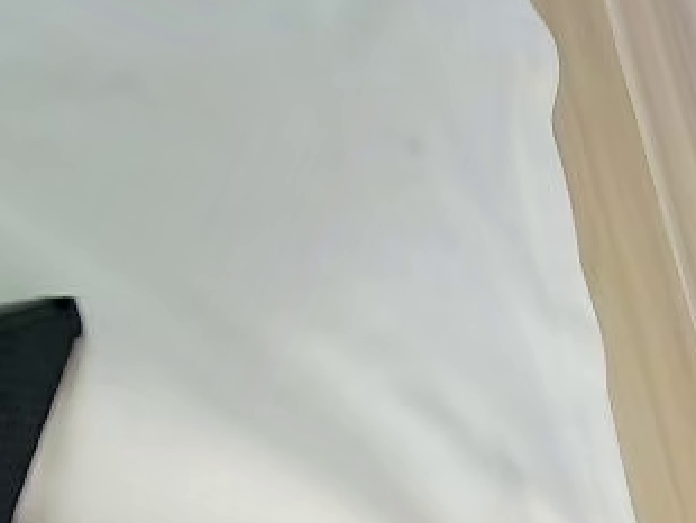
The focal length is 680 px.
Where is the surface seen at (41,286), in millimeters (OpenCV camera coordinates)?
(-44, 4, 98)

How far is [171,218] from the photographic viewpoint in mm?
115

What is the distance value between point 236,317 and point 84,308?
0.03 meters

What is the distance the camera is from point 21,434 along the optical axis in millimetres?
81

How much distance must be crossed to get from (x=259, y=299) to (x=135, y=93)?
42mm

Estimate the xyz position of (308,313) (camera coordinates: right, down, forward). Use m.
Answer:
(-0.008, 0.010, 0.132)

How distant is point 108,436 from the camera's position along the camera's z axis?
3.88 inches

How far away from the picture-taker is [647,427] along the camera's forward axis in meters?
0.24

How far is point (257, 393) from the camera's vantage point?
118 millimetres

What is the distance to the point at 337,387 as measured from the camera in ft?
0.43

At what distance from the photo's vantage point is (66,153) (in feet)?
0.35

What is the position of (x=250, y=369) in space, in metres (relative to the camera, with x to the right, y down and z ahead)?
(-0.017, 0.019, 0.118)

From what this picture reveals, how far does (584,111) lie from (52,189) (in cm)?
22.5

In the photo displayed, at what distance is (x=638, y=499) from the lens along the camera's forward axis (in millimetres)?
225

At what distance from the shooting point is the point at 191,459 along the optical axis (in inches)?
4.17
